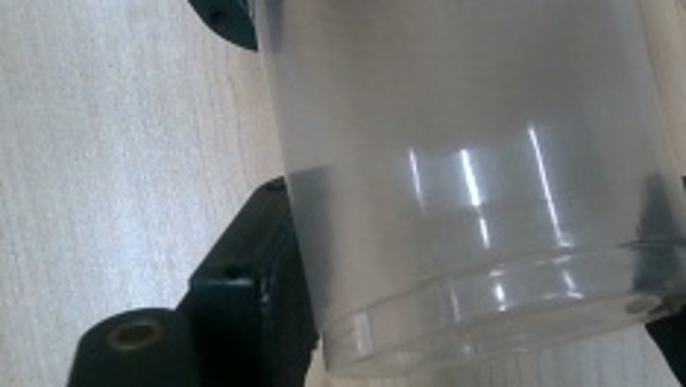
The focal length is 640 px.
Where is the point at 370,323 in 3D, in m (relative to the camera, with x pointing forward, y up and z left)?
(0.074, -0.015, -0.003)

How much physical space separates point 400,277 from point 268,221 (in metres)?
0.021

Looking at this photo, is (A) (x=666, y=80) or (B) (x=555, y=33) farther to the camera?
(A) (x=666, y=80)

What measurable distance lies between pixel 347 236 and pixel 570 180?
2.7 cm

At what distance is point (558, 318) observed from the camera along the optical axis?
7.1 cm

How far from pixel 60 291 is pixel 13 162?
3.9 cm

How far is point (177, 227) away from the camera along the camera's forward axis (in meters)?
0.194

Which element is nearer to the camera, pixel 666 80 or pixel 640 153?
pixel 640 153

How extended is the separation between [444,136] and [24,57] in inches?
6.26

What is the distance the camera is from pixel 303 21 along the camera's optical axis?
0.081 m

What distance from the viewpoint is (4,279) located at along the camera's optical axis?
195 millimetres

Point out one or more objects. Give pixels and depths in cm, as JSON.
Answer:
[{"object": "cup", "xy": [461, 86], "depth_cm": 7.3}]

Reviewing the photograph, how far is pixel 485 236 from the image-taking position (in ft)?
0.229

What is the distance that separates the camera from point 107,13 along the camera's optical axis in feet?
0.626

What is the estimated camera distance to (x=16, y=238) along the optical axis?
194mm

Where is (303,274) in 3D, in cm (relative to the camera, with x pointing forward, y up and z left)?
(8.3, -1.0, 0.5)

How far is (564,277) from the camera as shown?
0.068 m
